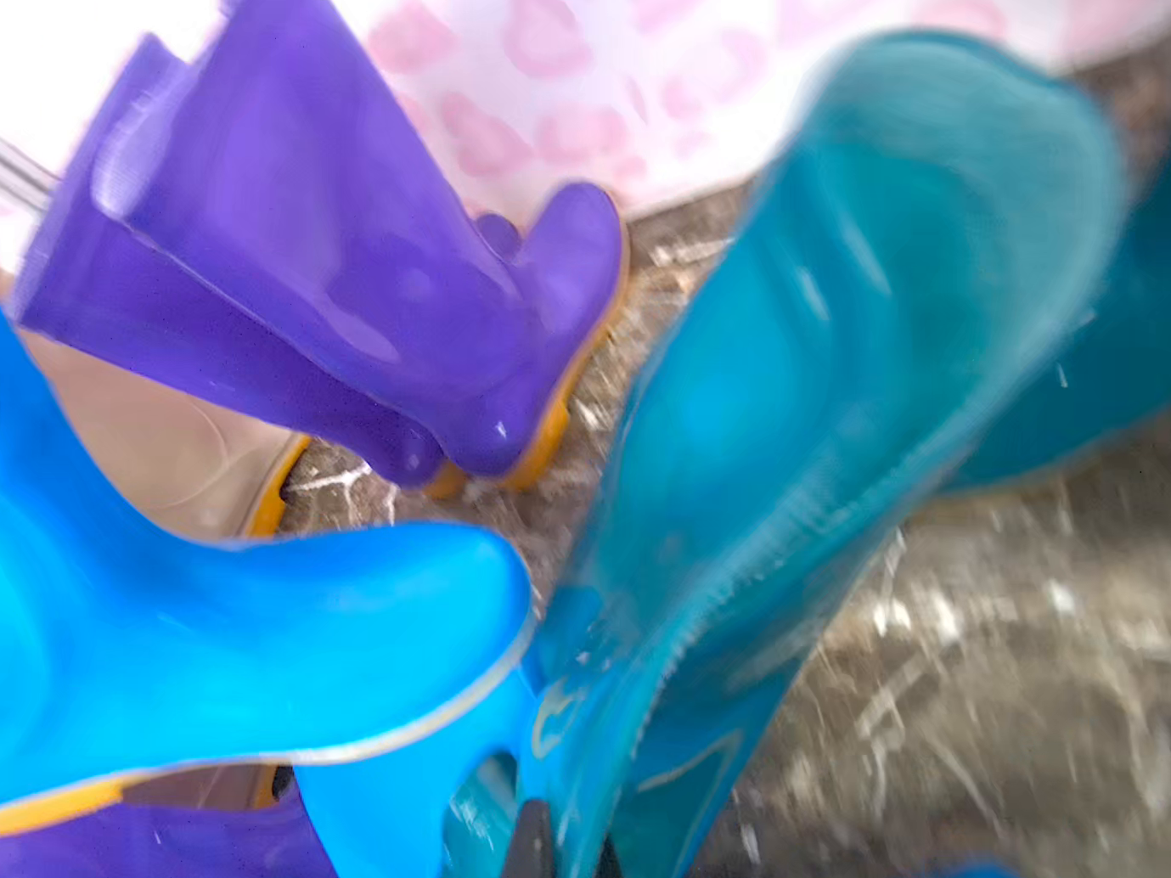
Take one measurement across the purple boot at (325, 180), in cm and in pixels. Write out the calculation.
True span: about 25.7 cm
Edge pixels: (185, 80), (581, 364)
Span in pixels = sqrt((581 - 185)^2 + (364 - 80)^2) = 487 px
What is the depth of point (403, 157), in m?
0.299
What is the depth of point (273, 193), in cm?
23.8
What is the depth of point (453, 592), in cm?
22.5
